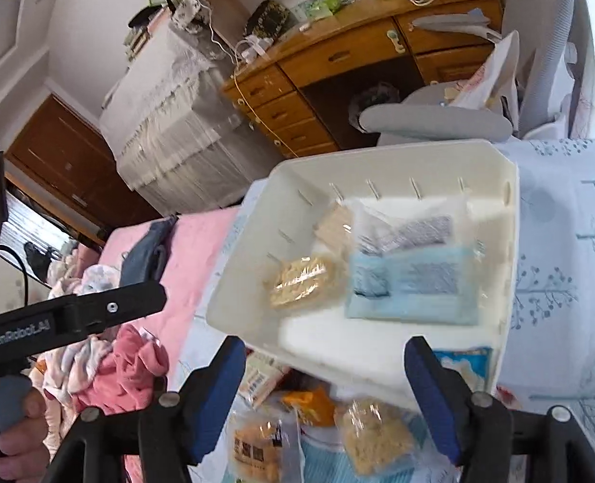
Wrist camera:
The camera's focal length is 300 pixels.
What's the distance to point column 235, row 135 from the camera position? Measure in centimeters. 142.5 centimeters or so.
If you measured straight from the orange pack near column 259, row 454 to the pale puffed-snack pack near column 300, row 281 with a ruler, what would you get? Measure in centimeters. Roughly 21.0 centimeters.
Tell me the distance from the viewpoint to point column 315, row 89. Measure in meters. The depth is 1.181 meters.
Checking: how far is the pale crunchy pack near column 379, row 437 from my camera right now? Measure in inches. I'd say 8.1 inches.
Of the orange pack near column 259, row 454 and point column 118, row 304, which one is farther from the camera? My answer is the orange pack near column 259, row 454.
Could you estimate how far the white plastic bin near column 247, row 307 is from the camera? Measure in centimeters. 38.2 centimeters or so.
